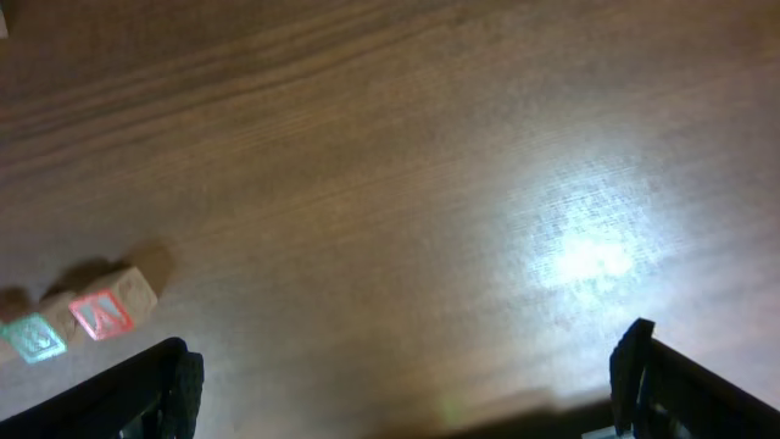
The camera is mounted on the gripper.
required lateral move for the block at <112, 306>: left
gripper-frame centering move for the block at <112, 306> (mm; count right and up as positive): -169, -79
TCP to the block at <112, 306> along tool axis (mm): 124
